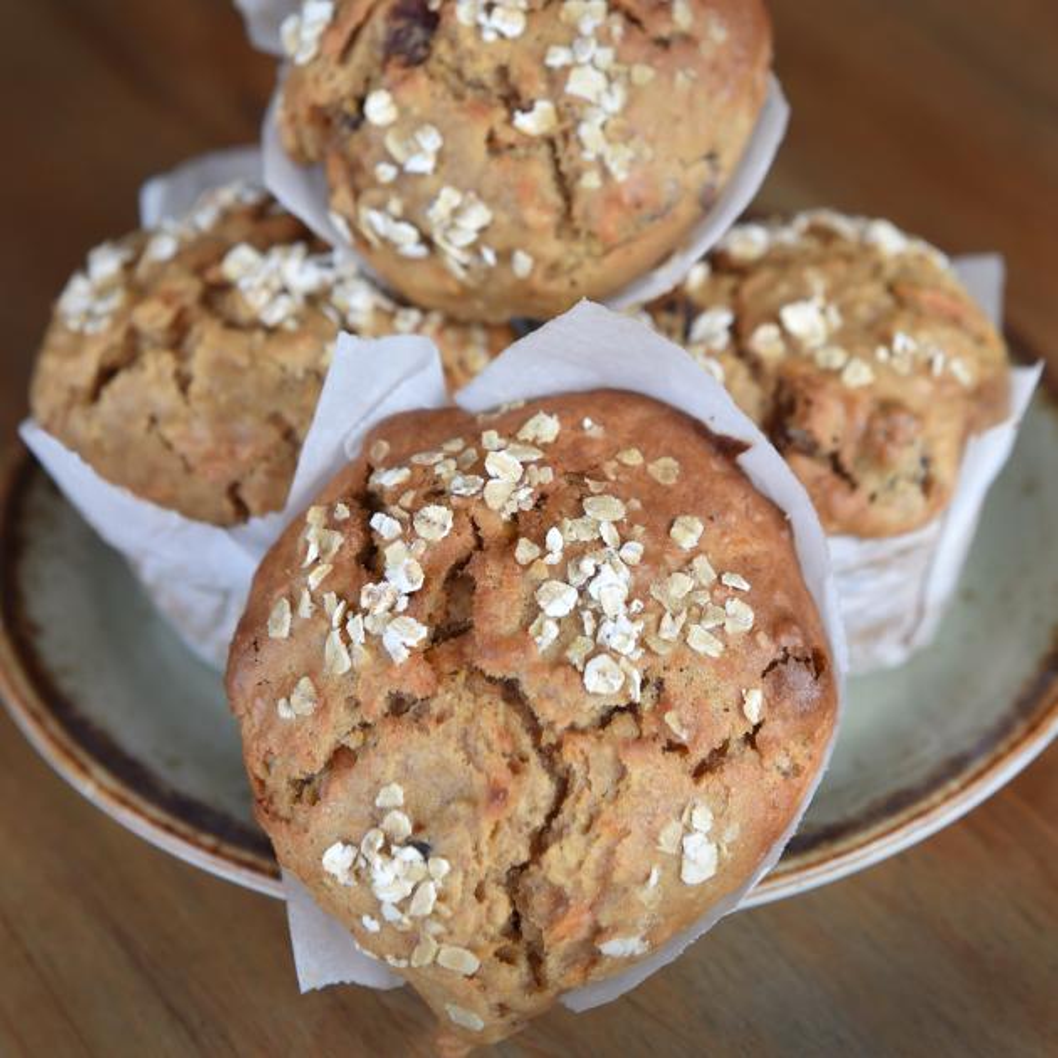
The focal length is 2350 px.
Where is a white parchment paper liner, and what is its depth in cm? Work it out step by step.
Position in the image: (593, 368)
Edges: (397, 983), (659, 338)
Size in the image = sqrt((659 - 397)**2 + (983 - 338)**2) = 696 px
Physical size ~ 9.6 cm
Distance from the camera = focal length * physical size / size in the image = 2350 * 9.6 / 696 = 32.4 cm
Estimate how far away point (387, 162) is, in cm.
33.6
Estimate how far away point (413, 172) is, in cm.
33.4
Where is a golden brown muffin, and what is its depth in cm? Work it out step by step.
Position in the image: (215, 355)
Edges: (34, 412), (508, 328)
Size in the image = sqrt((508 - 34)**2 + (412 - 328)**2) = 481 px
Physical size ~ 7.3 cm
Distance from the camera = focal length * physical size / size in the image = 2350 * 7.3 / 481 = 35.7 cm
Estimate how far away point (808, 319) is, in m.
0.35
